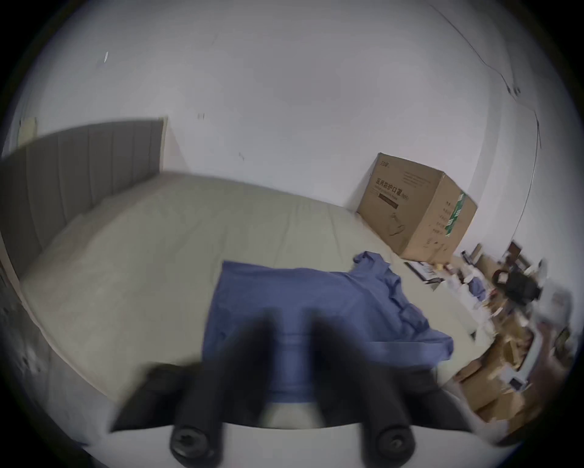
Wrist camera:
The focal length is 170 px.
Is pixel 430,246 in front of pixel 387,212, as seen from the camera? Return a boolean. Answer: True
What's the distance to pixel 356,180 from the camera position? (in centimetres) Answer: 119
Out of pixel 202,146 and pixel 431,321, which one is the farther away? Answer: pixel 202,146
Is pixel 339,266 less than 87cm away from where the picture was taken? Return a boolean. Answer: True
